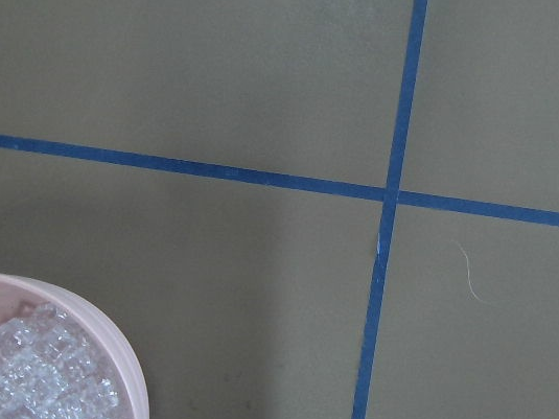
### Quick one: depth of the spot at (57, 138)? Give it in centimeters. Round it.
It's 38cm away.

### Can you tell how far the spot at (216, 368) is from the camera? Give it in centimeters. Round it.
Estimated at 37cm.

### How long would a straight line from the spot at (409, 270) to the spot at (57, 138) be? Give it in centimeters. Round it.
That's roughly 29cm.

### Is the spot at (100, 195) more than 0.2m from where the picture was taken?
Yes

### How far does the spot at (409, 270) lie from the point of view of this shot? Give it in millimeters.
357mm from the camera.

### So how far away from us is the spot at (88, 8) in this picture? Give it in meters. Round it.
Close to 0.38m.

